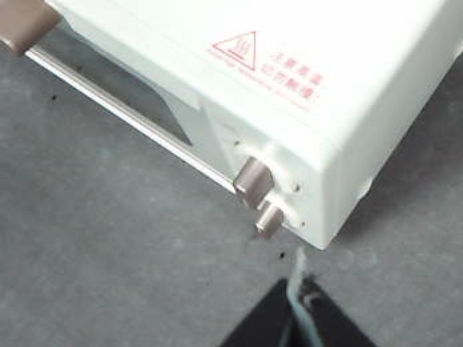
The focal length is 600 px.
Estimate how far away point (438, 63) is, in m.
0.352
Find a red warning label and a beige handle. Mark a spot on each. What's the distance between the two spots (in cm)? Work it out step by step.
Red warning label: at (238, 47), depth ≈ 24.3 cm
Beige handle: at (16, 16), depth ≈ 26.5 cm
Offset across the image ≈ 10.1 cm
Depth offset = 26.5 - 24.3 = 2.2 cm
Distance = √(offset across the image² + depth offset²) = √(10.1² + 2.2²) = 10.3 cm
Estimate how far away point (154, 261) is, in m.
0.423
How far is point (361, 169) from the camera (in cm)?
31.0
